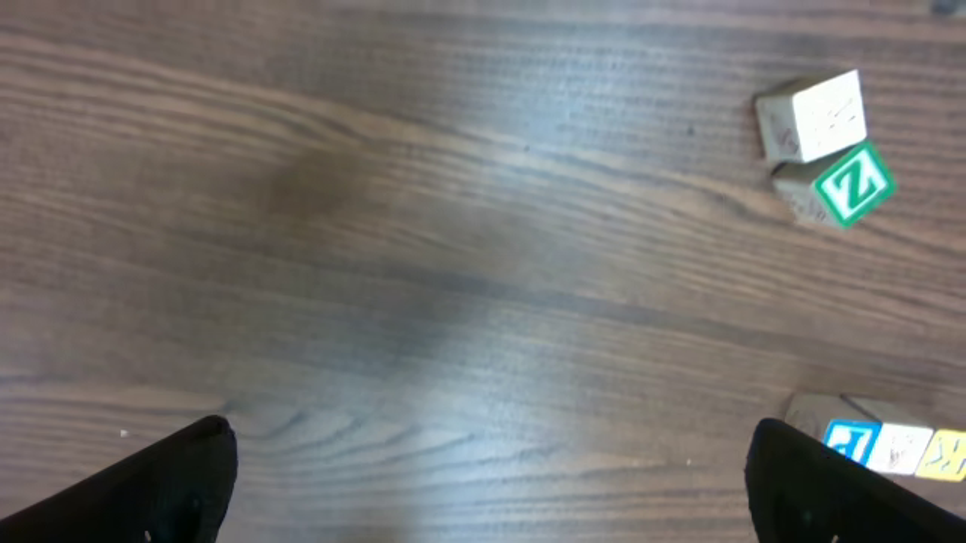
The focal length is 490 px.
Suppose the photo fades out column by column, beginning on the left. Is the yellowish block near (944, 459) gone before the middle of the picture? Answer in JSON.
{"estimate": "no"}
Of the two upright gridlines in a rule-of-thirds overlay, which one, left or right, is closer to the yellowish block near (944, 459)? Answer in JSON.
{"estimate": "right"}
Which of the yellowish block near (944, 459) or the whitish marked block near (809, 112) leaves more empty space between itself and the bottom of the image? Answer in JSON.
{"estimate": "the whitish marked block"}
